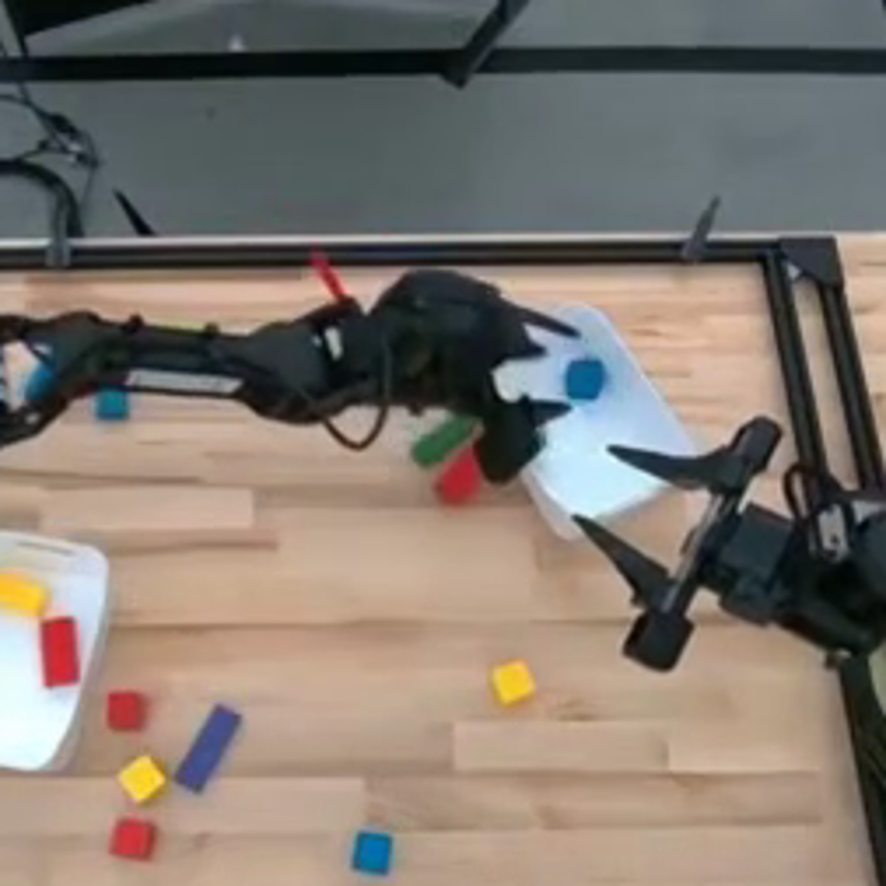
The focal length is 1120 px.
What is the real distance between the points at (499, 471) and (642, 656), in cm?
23.5
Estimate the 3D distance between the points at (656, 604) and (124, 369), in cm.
39.1
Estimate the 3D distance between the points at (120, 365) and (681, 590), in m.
0.408
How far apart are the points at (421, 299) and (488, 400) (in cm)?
14.2
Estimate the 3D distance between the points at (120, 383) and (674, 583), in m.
0.401
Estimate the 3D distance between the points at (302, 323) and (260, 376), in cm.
6.7
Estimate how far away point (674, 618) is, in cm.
72.3
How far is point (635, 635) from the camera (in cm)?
77.6
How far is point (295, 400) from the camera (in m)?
0.851
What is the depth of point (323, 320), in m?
0.887
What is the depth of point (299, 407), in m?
0.857
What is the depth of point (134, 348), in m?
0.774
